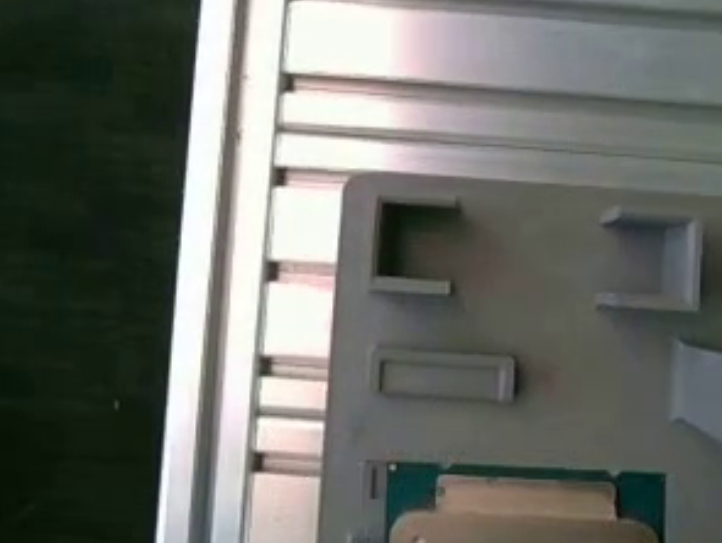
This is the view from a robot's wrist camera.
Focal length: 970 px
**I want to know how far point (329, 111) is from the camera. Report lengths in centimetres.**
41.2

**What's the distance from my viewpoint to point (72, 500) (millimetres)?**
1271

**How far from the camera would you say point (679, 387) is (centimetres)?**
38.6

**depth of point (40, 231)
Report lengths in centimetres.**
127.9

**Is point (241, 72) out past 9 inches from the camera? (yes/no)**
yes

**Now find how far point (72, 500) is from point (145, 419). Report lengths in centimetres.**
13.6

